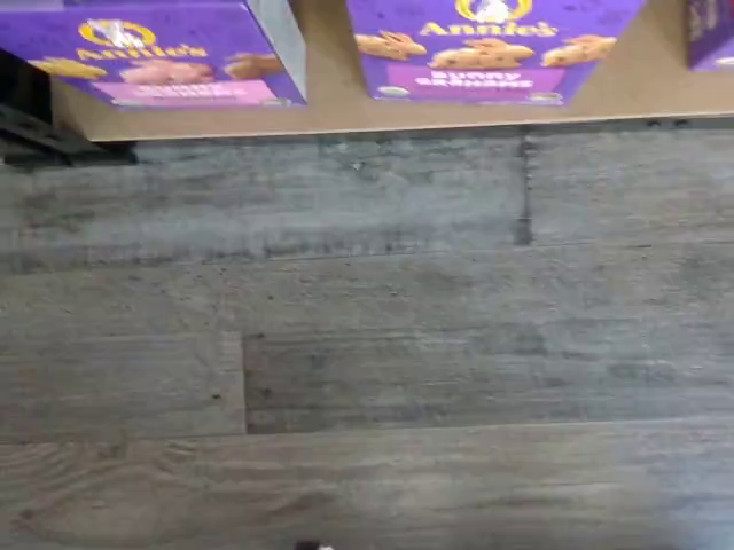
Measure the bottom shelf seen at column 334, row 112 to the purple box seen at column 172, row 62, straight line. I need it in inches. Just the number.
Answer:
5.7
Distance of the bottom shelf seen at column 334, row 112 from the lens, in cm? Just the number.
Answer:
49.7
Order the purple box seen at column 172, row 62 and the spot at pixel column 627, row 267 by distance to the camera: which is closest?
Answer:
purple box seen at column 172, row 62
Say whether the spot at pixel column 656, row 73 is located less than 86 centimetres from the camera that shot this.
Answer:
Yes
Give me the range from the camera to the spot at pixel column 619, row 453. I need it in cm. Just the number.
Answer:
54.9
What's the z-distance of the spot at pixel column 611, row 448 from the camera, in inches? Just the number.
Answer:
21.6
